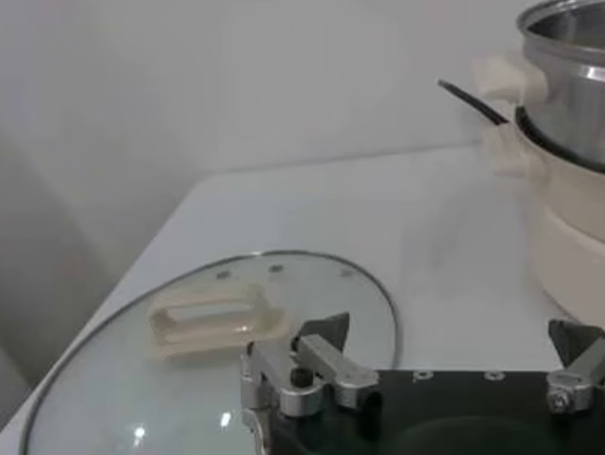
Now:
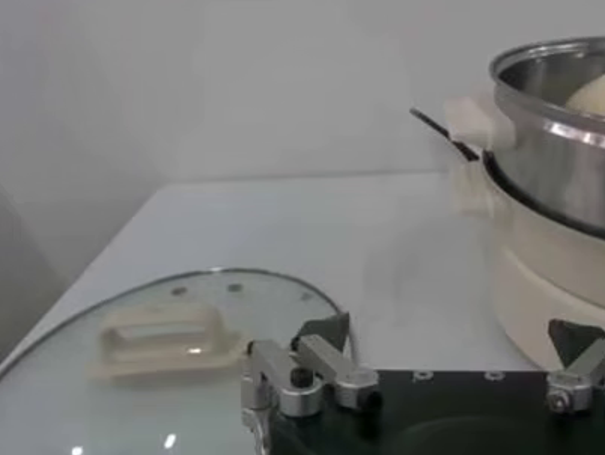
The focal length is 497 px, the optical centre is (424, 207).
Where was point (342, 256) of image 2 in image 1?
[379, 233]
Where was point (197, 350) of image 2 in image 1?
[245, 328]
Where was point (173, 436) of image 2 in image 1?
[228, 414]
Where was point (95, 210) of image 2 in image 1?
[140, 207]
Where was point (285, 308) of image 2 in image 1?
[326, 284]
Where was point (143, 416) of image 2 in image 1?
[198, 394]
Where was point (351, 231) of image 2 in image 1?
[387, 208]
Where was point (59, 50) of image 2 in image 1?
[93, 53]
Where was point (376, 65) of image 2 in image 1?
[400, 40]
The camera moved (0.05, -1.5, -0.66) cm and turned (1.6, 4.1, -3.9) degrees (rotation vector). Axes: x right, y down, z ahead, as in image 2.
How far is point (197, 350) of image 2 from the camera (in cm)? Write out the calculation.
In image 1: (245, 328)
Lens distortion: small
Without the rotation = (245, 328) rotated by (-1.6, -4.1, 3.9) degrees = (194, 332)
Disparity in y = 332 − 350 = -18 px
Pixels from centre = 332 − 207 = 125 px
Depth = (focal length × move down − pixels from centre × move ahead) ÷ disparity = (497 × (-1.5) − 125 × (-0.66)) ÷ (-18) = (-745.5 − (-82.5)) ÷ (-18) = -663 ÷ (-18) = 36.8 cm
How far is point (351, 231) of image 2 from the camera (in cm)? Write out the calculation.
In image 1: (387, 208)
Lens distortion: small
Without the rotation = (387, 208) rotated by (-1.6, -4.1, 3.9) degrees = (351, 218)
Disparity in y = 218 − 231 = -13 px
Pixels from centre = 218 − 207 = 11 px
Depth = (focal length × move down − pixels from centre × move ahead) ÷ disparity = (497 × (-1.5) − 11 × (-0.66)) ÷ (-13) = (-745.5 − (-7.26)) ÷ (-13) = -738.24 ÷ (-13) = 56.8 cm
